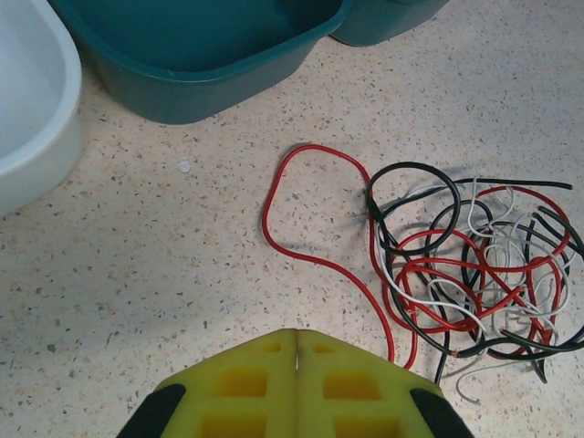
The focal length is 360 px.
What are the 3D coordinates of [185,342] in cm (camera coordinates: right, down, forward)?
(-5.7, 6.6, 19.0)

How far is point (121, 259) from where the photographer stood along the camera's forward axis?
0.190 meters

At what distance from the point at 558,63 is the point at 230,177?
0.399 meters

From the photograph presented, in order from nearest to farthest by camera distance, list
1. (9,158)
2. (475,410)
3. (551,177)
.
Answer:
(9,158) < (475,410) < (551,177)

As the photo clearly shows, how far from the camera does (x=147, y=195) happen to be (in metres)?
0.204

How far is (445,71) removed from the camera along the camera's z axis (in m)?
0.321

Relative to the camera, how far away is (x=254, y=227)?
0.723ft

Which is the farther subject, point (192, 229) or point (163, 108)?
point (192, 229)

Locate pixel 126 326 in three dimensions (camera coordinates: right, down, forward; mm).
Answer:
(-86, 56, 183)

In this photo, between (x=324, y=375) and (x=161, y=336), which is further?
(x=161, y=336)

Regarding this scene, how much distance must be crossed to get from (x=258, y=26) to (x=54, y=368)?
9.73 inches

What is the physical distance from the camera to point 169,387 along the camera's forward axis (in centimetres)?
6.3

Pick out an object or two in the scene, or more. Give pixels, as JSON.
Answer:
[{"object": "cables", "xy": [474, 274]}]

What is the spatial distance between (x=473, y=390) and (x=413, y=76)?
0.818ft

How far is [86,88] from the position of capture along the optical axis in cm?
20.9

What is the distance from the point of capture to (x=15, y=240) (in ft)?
0.580

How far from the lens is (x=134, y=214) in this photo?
0.653ft

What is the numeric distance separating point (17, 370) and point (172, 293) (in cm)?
7.5
